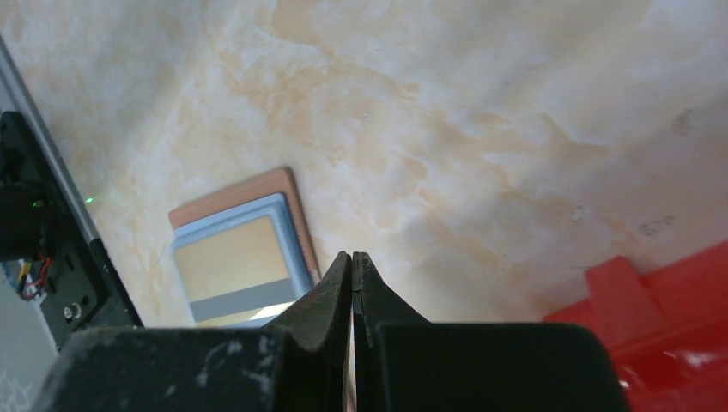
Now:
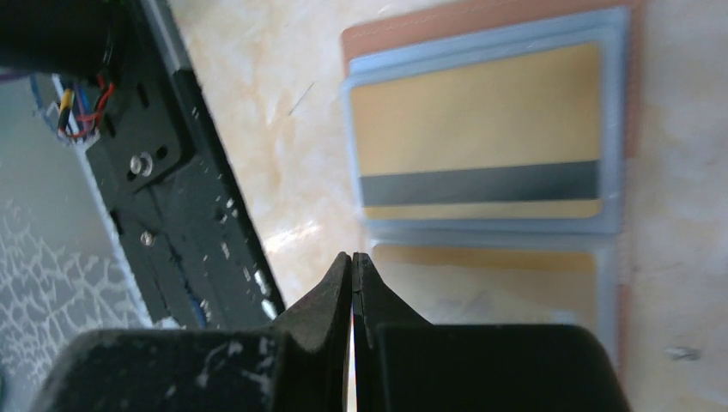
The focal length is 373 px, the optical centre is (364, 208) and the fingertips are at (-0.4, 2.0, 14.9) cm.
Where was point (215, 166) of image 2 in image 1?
[123, 303]
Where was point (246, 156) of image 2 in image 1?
[139, 293]
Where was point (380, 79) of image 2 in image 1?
[187, 242]
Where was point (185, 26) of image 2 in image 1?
[92, 212]
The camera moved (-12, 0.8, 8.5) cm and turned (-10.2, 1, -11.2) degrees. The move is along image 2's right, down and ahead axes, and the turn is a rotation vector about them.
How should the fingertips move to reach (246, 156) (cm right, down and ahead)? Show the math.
Same point in image 1: (139, 293)
Lens distortion: small
With the camera's turn undone = (139, 293) rotated by (10.2, -1, 11.2) degrees = (127, 181)
Shift in x = 127 − 246 = -119 px
Pixels from centre = 127 − 364 = -237 px
Depth = (focal length × move right − pixels from centre × move ahead) ÷ shift = (373 × (-12) − (-237) × 8.5) ÷ (-119) = (-4476 − (-2014.5)) ÷ (-119) = -2461.5 ÷ (-119) = 20.7 cm
Right of the camera = (x − centre x) × depth ÷ focal length = (246 − 364) × 20.7 ÷ 373 = -6.5 cm
Down from the camera = (y − centre y) × depth ÷ focal length = (156 − 208) × 20.7 ÷ 373 = -2.9 cm
Offset = (right, down, depth) − fingertips = (-6.5, -2.9, 20.7) − (-0.4, 2.0, 14.9) = (-6.1, -4.9, 5.8) cm
Would the fingertips close on that exact spot? no
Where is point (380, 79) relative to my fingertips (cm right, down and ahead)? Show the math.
Same point in image 1: (187, 242)
Lens distortion: small
With the camera's turn undone = (187, 242) rotated by (10.2, -1, 11.2) degrees = (181, 140)
Shift in x = 181 − 380 = -199 px
Pixels from centre = 181 − 364 = -183 px
Depth = (focal length × move right − pixels from centre × move ahead) ÷ shift = (373 × (-12) − (-183) × 8.5) ÷ (-199) = (-4476 − (-1555.5)) ÷ (-199) = -2920.5 ÷ (-199) = 14.7 cm
Right of the camera = (x − centre x) × depth ÷ focal length = (380 − 364) × 14.7 ÷ 373 = 0.6 cm
Down from the camera = (y − centre y) × depth ÷ focal length = (79 − 208) × 14.7 ÷ 373 = -5.1 cm
Offset = (right, down, depth) − fingertips = (0.6, -5.1, 14.7) − (-0.4, 2.0, 14.9) = (1.0, -7.1, -0.2) cm
Would the fingertips close on that exact spot? no
